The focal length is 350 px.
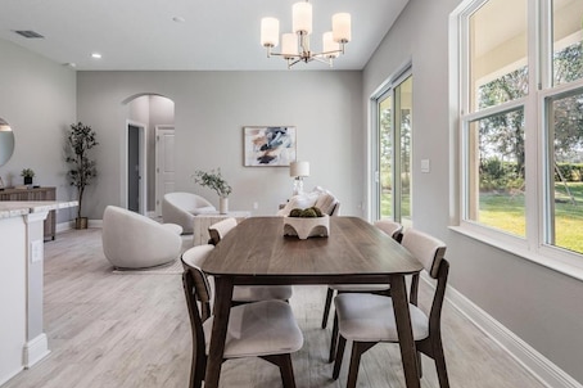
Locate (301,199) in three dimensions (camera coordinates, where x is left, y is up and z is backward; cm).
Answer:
(-9, -4, -313)

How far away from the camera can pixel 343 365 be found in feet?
6.59

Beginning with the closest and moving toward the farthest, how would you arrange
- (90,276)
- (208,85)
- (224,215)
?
(90,276) → (224,215) → (208,85)

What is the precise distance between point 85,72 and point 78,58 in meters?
0.77

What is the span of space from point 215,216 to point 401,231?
316cm

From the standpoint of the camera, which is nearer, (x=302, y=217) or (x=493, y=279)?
(x=302, y=217)

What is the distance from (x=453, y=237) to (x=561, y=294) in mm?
1140

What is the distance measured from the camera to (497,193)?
2.37 meters

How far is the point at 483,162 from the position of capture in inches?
99.5

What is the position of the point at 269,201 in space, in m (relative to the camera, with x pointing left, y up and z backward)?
(0.41, -0.11, -6.47)

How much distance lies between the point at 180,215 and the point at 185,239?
0.40 m

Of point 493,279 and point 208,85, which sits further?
point 208,85

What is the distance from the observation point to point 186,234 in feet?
18.8

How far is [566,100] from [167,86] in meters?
6.07

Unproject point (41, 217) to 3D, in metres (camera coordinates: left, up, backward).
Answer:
(1.45, -0.13, -2.07)

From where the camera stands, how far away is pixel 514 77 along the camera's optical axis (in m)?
2.13

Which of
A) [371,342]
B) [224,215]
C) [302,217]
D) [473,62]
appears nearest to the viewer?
[371,342]

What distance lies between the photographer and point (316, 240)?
69.7 inches

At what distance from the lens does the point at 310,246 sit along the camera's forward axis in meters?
1.64

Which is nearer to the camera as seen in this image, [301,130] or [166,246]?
[166,246]

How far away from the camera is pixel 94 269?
3.96 metres

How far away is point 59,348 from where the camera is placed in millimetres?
2233

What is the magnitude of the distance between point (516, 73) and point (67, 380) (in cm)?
308
